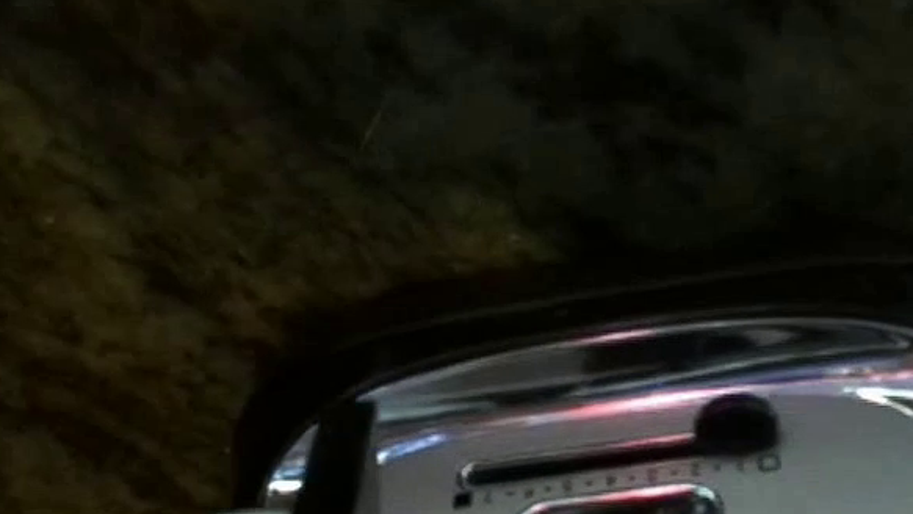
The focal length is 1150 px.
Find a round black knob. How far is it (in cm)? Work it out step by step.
Location: (738, 425)
Edge pixels: (694, 424), (775, 424)
Span in pixels = 775 - 694 = 81 px
Actual span ≈ 1.3 cm
Distance = focal length * actual span / span in pixels = 1150 * 1.3 / 81 = 18.5 cm
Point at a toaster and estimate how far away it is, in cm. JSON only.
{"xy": [832, 492], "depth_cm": 18.0}
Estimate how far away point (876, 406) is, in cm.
18.7
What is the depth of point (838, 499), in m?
0.18
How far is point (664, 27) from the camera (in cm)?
20.5
